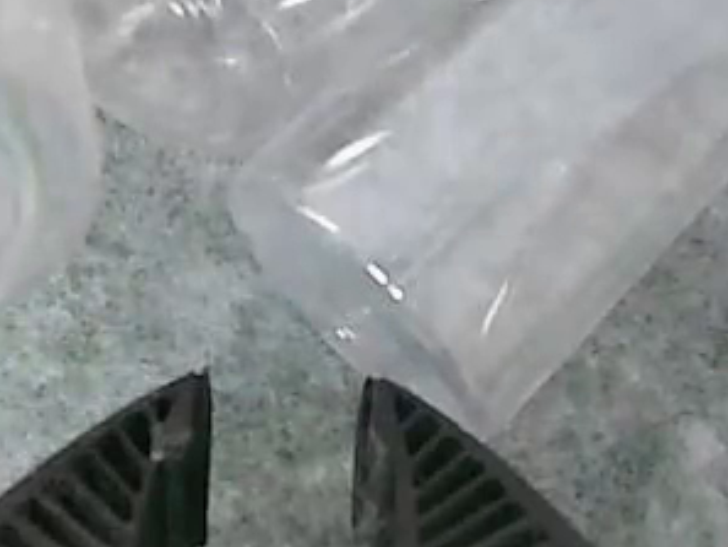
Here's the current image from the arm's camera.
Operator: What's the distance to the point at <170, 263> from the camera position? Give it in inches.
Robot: ~5.8 in.
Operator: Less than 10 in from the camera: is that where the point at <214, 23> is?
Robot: Yep.
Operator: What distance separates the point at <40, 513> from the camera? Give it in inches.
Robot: ~4.1 in.
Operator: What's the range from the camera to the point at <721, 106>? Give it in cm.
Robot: ~16.2 cm.
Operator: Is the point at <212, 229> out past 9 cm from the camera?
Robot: Yep.
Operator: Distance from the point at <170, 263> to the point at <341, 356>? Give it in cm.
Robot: ~2.6 cm.
